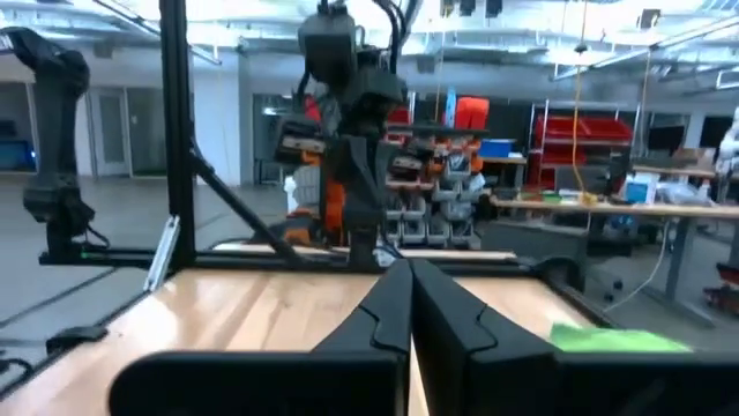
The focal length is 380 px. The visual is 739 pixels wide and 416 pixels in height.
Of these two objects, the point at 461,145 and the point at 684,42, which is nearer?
the point at 461,145

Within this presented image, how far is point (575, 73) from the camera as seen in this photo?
4761 millimetres

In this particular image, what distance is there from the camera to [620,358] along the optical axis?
0.04 metres

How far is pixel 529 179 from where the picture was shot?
14.628 feet

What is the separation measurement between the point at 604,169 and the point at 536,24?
234.7cm

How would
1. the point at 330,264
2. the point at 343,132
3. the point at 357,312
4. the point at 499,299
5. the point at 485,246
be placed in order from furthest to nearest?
the point at 485,246
the point at 330,264
the point at 499,299
the point at 343,132
the point at 357,312

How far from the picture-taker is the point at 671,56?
15.165ft

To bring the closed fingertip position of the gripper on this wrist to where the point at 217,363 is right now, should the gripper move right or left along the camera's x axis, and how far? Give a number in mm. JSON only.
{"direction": "left", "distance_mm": 25}

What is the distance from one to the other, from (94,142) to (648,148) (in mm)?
6463

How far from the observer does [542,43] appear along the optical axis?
15.117 ft

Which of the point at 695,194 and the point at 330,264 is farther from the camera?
the point at 695,194

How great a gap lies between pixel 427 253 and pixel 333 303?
0.35 meters

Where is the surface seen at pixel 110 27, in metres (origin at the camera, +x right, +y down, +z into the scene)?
(-3.260, -2.300, 4.635)

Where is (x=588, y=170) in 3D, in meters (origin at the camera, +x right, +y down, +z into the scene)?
(1.716, -0.320, 2.933)

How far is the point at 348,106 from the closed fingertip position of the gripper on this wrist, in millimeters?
324

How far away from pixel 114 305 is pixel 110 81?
5.39 meters

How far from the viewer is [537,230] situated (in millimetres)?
2057

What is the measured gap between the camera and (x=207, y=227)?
3.75 meters

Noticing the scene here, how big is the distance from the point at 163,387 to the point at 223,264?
0.77 m

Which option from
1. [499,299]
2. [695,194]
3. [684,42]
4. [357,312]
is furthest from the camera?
[684,42]

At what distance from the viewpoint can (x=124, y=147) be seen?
490.7cm

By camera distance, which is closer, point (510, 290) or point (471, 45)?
point (510, 290)

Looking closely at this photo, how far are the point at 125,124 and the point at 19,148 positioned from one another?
3.690 feet

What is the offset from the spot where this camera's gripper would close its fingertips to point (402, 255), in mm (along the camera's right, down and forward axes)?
(56, 76, 683)

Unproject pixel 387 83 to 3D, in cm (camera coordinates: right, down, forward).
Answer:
(1.7, -13.1, 38.7)

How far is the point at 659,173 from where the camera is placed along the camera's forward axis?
121.44 inches

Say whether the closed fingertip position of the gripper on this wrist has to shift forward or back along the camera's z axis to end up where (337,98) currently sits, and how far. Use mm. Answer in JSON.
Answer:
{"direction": "forward", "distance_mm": 315}
